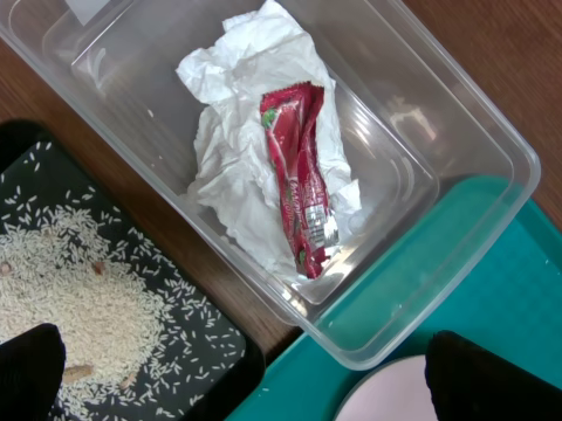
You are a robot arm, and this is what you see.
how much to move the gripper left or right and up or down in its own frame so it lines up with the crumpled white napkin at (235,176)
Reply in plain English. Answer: The sideways and vertical offset from the gripper's axis to the crumpled white napkin at (235,176) is 0.008 metres to the left and 0.024 metres down.
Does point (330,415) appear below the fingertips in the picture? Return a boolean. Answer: True.
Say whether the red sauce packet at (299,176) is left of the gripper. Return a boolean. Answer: False
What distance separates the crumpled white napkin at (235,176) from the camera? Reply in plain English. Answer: 0.270 metres, roughly.
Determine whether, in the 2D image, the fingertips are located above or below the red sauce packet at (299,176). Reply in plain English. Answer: In the 2D image, the fingertips are below the red sauce packet at (299,176).
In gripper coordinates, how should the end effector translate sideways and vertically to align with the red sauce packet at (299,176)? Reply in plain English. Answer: Aligning the claw with the red sauce packet at (299,176) in gripper coordinates takes 0.037 metres to the right and 0.024 metres down.
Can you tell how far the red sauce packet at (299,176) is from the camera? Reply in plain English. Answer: Somewhere near 0.271 metres.
